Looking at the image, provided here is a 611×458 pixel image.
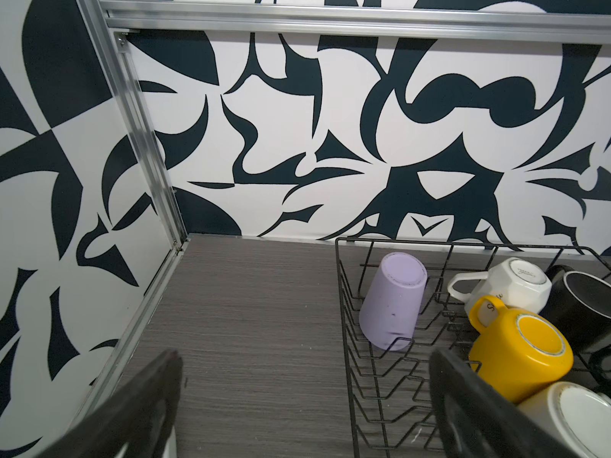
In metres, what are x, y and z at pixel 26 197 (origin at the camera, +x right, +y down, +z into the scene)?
(-0.338, -0.036, 0.304)

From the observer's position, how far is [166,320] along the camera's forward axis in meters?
0.455

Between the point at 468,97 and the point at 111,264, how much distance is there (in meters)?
0.686

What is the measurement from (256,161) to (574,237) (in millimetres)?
770

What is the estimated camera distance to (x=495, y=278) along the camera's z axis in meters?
0.398

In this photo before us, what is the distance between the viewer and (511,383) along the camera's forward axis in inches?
13.38

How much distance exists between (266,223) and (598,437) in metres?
0.568

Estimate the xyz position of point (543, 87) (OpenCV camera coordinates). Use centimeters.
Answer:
(40.6, -22.5, 43.0)

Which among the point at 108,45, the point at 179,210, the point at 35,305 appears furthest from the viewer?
the point at 179,210

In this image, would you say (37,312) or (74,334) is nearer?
(37,312)

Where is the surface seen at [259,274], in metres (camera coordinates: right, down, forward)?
(-0.094, 0.087, 0.534)

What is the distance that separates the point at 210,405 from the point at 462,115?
1.986 ft

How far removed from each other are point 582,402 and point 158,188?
71.7 cm

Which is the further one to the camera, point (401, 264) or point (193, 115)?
point (193, 115)

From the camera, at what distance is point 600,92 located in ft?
1.416

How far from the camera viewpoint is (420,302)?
360 mm

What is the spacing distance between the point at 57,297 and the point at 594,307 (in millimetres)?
748

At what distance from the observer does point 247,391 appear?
1.261ft

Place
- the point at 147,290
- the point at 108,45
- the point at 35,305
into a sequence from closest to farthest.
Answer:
the point at 35,305, the point at 108,45, the point at 147,290

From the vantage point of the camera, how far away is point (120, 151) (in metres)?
0.447

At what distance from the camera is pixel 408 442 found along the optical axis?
1.139 ft

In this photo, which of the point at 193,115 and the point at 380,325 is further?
the point at 193,115

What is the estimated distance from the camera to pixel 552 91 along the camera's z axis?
1.420 feet
